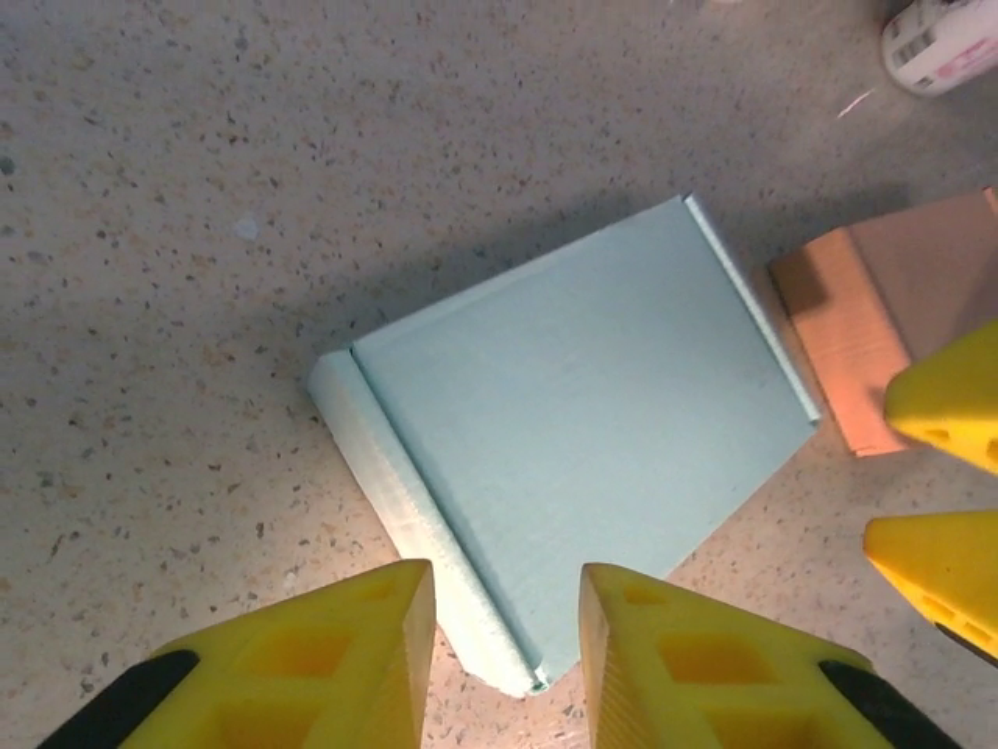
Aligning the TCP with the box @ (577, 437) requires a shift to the right.
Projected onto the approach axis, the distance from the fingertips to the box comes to 8.2 centimeters.
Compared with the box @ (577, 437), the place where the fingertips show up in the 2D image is lower.
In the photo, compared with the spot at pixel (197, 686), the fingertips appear higher.
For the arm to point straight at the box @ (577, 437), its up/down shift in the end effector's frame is 2.4 centimeters down.
